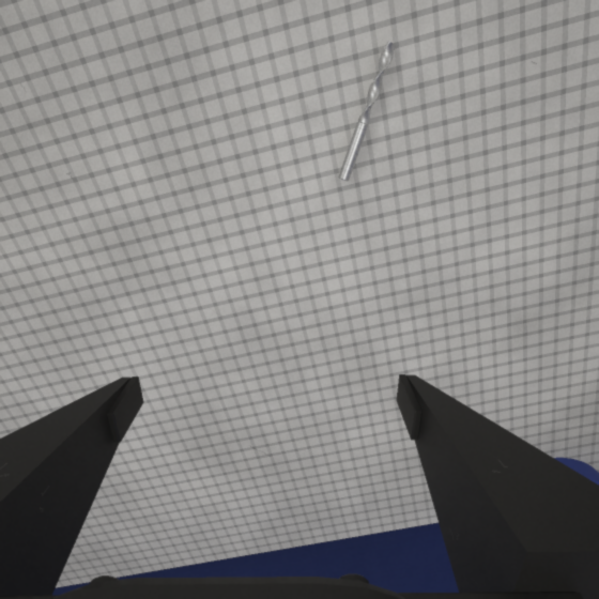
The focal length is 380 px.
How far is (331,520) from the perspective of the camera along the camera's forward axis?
0.938 feet

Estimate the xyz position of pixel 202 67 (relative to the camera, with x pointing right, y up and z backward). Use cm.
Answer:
(-4.3, 10.2, -16.8)

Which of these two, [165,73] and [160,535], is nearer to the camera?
[165,73]

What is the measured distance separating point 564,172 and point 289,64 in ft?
0.465

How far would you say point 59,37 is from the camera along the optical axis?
163mm

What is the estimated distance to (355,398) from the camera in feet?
0.789

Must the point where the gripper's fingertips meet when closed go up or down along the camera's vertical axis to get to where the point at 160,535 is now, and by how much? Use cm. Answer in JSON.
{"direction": "down", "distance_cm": 15.1}

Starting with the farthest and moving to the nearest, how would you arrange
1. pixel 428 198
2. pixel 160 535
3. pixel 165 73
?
pixel 160 535, pixel 428 198, pixel 165 73

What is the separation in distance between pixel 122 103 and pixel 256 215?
0.254ft

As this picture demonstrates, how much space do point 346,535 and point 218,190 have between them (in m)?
0.268

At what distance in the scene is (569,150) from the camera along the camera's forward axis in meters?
0.183

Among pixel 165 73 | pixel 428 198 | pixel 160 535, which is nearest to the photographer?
pixel 165 73

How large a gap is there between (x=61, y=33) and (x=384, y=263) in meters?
0.179

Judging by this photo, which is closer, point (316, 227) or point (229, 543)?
point (316, 227)

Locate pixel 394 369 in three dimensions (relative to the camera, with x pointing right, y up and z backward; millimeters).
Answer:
(58, -43, -232)

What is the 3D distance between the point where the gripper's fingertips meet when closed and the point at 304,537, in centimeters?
22.8

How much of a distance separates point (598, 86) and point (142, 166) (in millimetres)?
213

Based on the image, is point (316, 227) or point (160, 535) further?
point (160, 535)

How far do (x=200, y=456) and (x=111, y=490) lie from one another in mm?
74

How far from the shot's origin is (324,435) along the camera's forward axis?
0.829ft

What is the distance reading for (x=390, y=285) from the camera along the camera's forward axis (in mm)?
210

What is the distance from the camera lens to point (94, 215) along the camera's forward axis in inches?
7.60

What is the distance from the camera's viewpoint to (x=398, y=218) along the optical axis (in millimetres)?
195

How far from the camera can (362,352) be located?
0.745 ft

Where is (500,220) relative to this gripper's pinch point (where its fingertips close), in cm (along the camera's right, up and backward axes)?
(11.3, 6.9, -7.1)

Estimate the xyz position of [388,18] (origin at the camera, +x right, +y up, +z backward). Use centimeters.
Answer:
(3.8, 11.9, -16.1)

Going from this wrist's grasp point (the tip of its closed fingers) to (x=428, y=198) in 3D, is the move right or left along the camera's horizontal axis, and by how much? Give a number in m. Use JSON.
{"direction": "right", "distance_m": 0.074}
